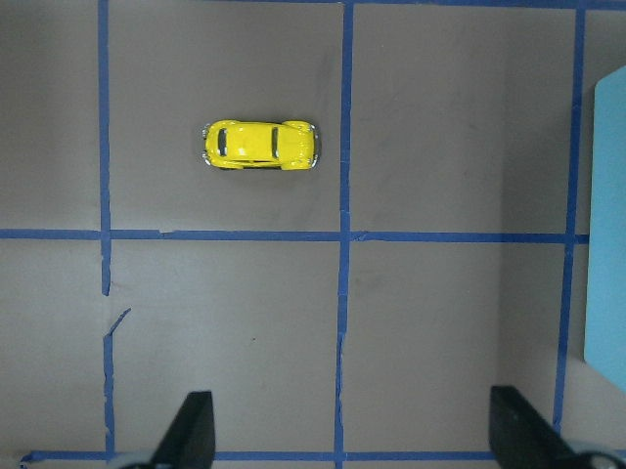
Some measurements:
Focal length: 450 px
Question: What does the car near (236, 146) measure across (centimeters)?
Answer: 4.3

